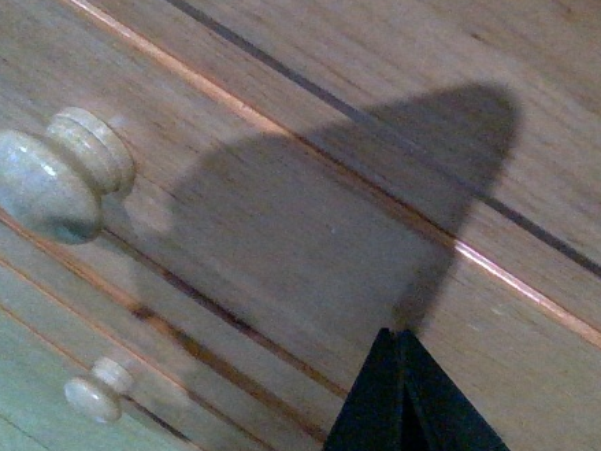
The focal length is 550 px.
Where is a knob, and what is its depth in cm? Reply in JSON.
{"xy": [51, 178], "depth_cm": 9.0}
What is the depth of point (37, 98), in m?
0.103
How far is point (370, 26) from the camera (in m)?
0.064
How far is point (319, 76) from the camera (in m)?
0.072
